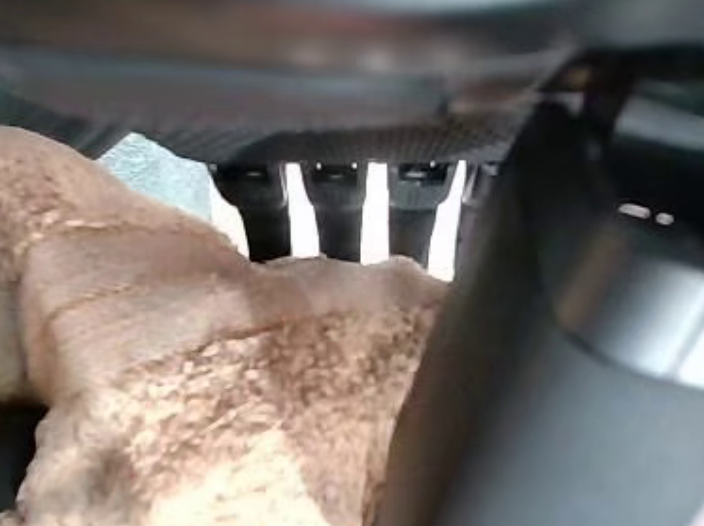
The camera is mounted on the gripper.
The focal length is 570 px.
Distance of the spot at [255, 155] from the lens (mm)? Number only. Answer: 96
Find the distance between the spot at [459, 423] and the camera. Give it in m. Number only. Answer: 0.070
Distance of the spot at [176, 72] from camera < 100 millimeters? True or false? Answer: True
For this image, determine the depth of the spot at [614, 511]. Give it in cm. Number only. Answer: 6.5
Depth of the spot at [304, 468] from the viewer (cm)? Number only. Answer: 10.3
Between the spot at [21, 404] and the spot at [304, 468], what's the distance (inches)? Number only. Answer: 3.1
